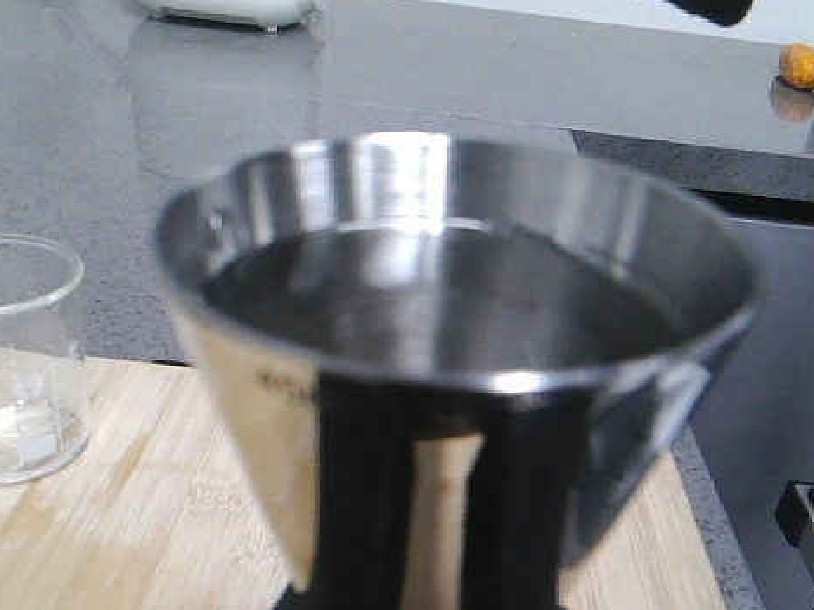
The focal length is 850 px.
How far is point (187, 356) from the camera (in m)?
0.360
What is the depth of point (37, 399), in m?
0.247
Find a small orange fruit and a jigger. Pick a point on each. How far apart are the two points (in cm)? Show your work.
Small orange fruit: at (802, 63), depth ≈ 97.5 cm
Jigger: at (451, 340), depth ≈ 10.2 cm
Offset in the image plane ≈ 54.4 cm
Depth offset = 97.5 - 10.2 = 87.3 cm
Distance = √(offset in the image plane² + depth offset²) = √(54.4² + 87.3²) = 102.9 cm
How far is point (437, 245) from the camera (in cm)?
10.4
